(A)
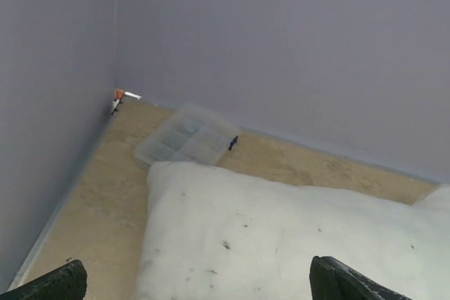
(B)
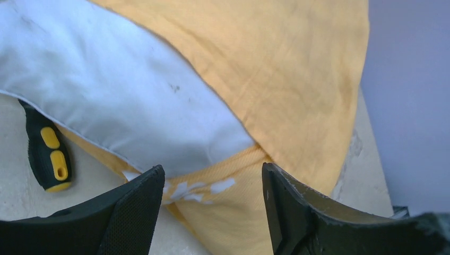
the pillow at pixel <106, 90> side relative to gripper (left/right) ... Left.
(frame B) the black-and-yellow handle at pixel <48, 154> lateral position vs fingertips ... 0.162 m to the left.
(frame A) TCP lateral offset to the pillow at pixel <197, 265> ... 0.023 m to the left.
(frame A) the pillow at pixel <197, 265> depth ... 0.449 m.
